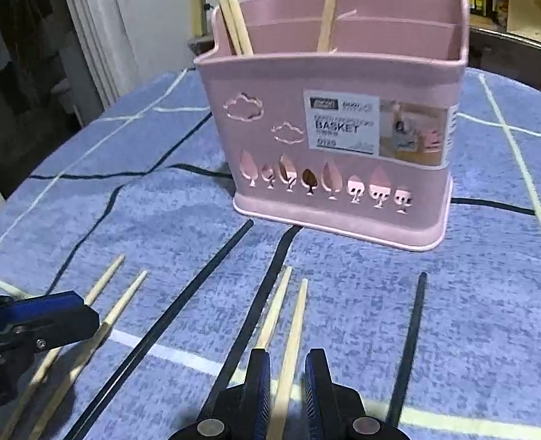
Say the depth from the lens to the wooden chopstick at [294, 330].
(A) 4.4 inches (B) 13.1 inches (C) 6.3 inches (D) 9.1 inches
(C)
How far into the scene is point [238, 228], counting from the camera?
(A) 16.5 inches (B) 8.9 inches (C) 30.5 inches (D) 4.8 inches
(B)
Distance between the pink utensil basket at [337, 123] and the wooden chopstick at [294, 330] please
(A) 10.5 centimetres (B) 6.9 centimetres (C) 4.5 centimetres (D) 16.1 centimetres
(A)
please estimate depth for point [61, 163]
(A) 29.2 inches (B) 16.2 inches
(B)
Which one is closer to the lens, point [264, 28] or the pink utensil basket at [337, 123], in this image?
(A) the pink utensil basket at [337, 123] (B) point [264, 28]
(A)
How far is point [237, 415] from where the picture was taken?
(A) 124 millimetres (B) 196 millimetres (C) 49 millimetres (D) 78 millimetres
(D)
